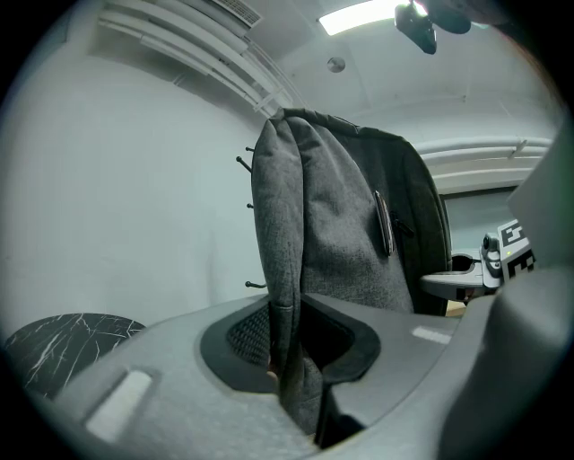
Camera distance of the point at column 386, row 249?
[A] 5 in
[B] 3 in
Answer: A
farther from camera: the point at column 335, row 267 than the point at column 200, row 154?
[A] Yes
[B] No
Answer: B
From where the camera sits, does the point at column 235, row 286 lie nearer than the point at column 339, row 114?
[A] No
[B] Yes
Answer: B
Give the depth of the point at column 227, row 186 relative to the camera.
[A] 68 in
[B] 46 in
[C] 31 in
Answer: B
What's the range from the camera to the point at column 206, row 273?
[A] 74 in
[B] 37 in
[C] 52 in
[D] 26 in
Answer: B
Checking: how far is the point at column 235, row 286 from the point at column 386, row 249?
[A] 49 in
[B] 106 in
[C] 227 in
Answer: A
